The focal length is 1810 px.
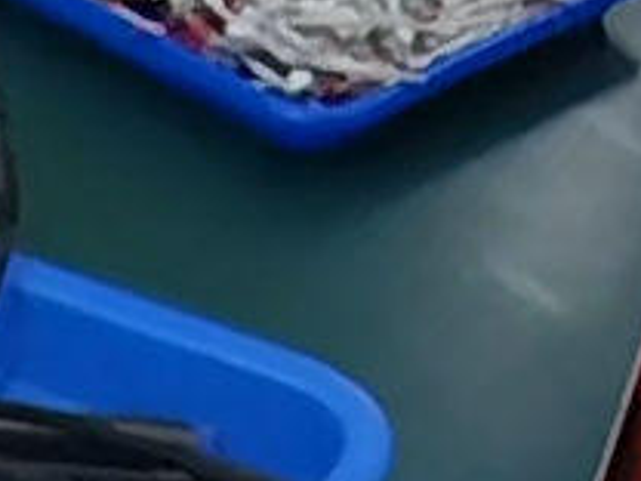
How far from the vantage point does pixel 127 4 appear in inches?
28.91

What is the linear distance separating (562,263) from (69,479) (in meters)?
0.214

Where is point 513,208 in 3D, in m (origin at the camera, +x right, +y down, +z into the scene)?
(0.067, -0.012, 0.646)

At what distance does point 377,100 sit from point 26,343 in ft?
0.605

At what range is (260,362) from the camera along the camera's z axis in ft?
1.691

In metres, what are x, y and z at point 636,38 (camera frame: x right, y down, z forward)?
(0.139, -0.089, 0.816)

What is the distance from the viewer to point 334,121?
658mm

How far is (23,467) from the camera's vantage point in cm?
47.9

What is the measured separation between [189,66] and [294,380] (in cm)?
20.1

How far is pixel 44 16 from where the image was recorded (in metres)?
0.719

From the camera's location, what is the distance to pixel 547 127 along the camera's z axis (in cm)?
72.0

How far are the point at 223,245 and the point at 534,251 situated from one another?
0.392 ft

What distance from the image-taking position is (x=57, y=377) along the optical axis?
0.538m

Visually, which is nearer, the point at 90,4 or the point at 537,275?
the point at 537,275

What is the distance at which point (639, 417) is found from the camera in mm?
1213

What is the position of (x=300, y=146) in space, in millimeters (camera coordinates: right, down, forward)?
(-7, -34, 664)

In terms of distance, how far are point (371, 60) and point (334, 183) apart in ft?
0.196

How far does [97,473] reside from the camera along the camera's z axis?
1.567 feet

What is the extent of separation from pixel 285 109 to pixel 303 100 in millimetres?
13
